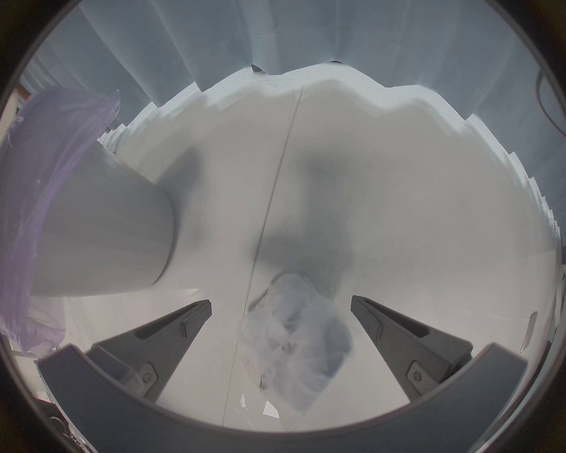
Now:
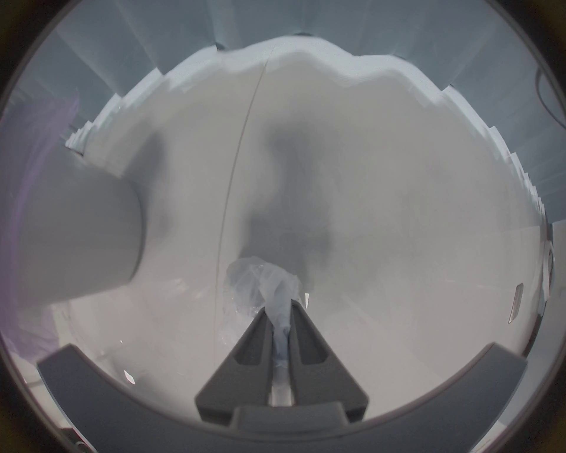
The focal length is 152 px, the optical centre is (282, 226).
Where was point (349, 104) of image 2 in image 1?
[379, 134]
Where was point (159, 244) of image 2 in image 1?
[189, 254]
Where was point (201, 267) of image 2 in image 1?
[231, 281]
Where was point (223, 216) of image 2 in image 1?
[258, 234]
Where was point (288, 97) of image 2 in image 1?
[323, 124]
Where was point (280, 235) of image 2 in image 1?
[313, 257]
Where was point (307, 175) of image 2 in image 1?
[340, 201]
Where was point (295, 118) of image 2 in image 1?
[330, 145]
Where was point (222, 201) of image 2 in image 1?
[258, 220]
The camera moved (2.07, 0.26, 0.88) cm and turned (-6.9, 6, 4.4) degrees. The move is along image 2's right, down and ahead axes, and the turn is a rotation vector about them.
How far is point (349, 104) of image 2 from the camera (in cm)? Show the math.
In image 1: (379, 134)
Lens distortion: too large to triangulate
Estimated depth ≈ 18.1 cm
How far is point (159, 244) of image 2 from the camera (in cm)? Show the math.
In image 1: (189, 254)
Lens distortion: too large to triangulate
Estimated depth ≈ 17.2 cm
